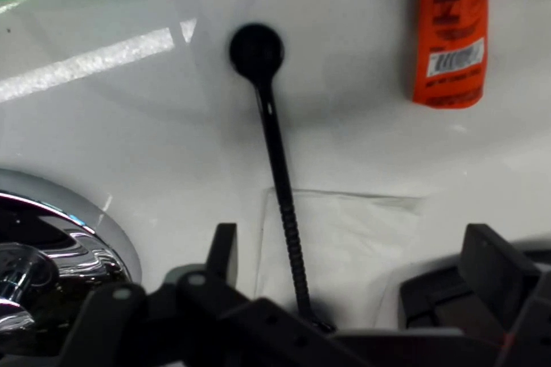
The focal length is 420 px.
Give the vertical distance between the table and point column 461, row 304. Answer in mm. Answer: 32 mm
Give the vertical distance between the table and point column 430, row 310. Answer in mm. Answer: 28 mm
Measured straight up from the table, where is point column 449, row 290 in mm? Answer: 23 mm
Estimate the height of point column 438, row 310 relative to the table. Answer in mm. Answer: 31 mm
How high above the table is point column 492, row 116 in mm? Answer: 0 mm
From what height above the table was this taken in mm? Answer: 169 mm
